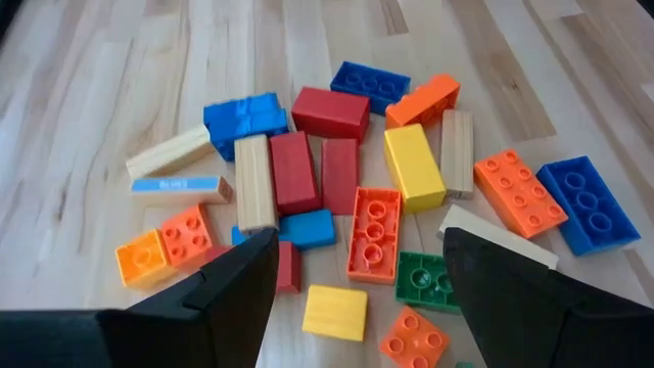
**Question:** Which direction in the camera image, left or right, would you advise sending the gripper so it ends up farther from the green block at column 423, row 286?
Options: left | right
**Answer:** left

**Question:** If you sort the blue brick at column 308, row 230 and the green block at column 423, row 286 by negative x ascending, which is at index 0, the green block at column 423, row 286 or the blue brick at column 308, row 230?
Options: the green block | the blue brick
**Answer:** the green block

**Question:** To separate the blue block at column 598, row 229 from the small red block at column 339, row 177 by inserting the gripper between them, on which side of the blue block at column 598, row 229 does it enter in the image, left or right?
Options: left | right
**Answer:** left

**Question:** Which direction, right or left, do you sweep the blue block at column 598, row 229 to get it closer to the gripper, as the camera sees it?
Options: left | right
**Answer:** left

